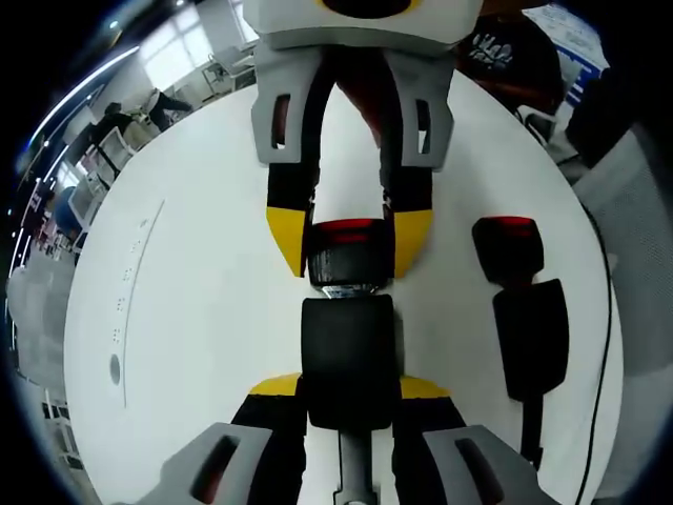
The estimated depth of the point at (350, 344) from the camera is 10.4 centimetres.
The distance between the camera and the point at (259, 336) comes out to 14.3 centimetres.
The camera sees the point at (299, 242) at a depth of 11.3 centimetres.
For the point at (362, 184) versus the point at (471, 293), closer to the camera is the point at (471, 293).
In camera coordinates, the point at (337, 180) has a depth of 18.9 centimetres.
From the viewpoint of this photo, the point at (417, 124) is 8.0 centimetres away.
